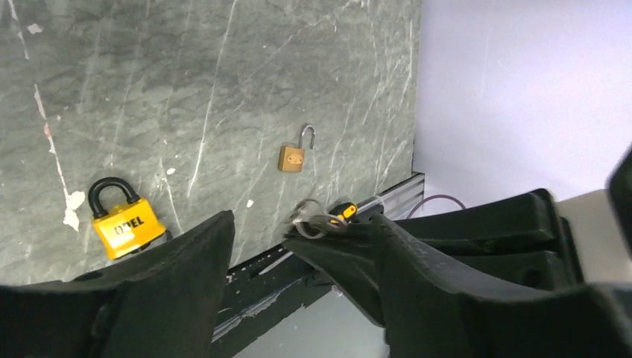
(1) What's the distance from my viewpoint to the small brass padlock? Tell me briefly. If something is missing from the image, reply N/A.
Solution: Estimated at 41.3 cm.
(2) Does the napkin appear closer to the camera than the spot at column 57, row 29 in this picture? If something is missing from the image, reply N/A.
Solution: N/A
